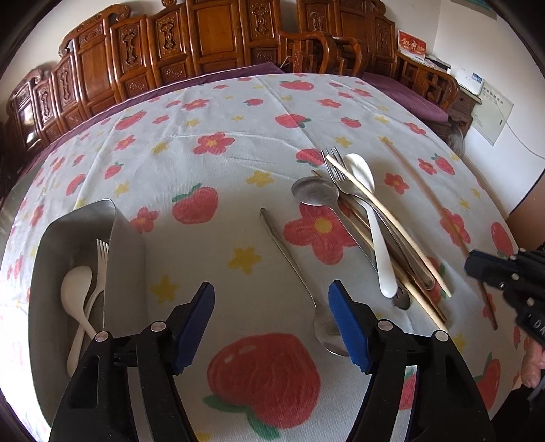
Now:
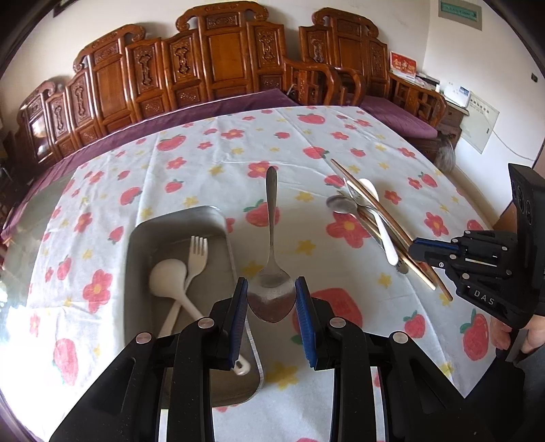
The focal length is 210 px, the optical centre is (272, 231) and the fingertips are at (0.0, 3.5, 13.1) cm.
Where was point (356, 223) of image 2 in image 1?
[336, 222]
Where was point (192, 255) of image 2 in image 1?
[100, 263]
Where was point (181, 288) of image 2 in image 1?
[81, 304]
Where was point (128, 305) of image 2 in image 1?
[33, 321]
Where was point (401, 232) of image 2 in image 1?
[407, 239]
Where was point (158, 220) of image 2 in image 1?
[67, 217]
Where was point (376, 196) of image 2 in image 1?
[372, 181]
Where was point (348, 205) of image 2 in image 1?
[326, 193]
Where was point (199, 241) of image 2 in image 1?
[103, 246]
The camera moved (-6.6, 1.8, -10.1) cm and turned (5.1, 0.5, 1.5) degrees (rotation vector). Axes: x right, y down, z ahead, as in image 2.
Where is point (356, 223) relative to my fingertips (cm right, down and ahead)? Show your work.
Same point in image 1: (336, 222)
Lens distortion: too large to triangulate
Depth by eye: about 29.2 cm
Right of the camera: about 12.5 cm
Down from the camera: about -1.1 cm
Offset = (right, down, depth) - fingertips = (12.5, -1.1, 29.2) - (0.0, 3.5, 13.1) = (12.5, -4.6, 16.1) cm
Between the fingers? no
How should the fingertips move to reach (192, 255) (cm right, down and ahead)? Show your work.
Same point in image 1: (100, 263)
Lens distortion: too large to triangulate
Depth by eye: about 24.8 cm
Right of the camera: about -9.9 cm
Down from the camera: about 3.0 cm
Offset = (right, down, depth) - fingertips = (-9.9, 3.0, 24.8) - (0.0, 3.5, 13.1) = (-9.9, -0.5, 11.7) cm
Between the fingers? no
